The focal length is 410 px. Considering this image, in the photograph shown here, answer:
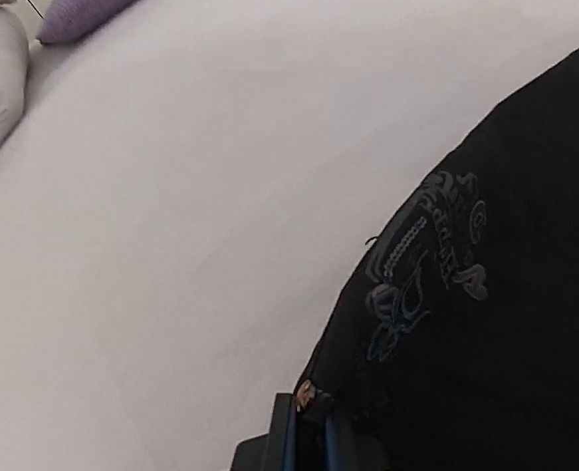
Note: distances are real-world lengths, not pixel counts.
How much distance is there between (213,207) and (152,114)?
161 millimetres

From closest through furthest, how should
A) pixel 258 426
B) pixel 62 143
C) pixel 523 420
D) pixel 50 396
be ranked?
pixel 523 420 < pixel 258 426 < pixel 50 396 < pixel 62 143

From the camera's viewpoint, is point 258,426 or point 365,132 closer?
point 258,426

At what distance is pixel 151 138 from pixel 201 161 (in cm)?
7.8

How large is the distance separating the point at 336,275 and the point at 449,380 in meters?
0.10

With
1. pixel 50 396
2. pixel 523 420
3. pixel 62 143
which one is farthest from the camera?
pixel 62 143

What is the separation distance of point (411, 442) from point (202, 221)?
0.21m

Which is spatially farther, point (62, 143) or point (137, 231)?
point (62, 143)

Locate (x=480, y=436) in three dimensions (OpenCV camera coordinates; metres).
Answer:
(0.082, 0.084, 0.146)

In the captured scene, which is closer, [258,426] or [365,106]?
[258,426]

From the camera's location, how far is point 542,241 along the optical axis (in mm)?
175

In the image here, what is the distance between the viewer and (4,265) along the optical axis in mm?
369

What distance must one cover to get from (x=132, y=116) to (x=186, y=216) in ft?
0.57

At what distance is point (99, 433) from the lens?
24.0 centimetres

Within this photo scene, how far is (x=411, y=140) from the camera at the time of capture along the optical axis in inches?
10.83

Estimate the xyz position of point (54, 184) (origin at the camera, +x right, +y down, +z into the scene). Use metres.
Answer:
(-0.258, -0.065, 0.397)

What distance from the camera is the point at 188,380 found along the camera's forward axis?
0.24 metres

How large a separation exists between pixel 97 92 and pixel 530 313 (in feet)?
1.70

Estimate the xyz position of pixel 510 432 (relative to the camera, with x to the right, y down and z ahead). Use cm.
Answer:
(9.6, 8.2, 14.3)

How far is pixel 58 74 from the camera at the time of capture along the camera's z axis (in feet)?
1.84

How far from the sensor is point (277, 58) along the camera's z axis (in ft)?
1.21

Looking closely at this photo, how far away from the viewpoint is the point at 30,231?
37.5 cm

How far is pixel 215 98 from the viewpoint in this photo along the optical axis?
1.201 ft
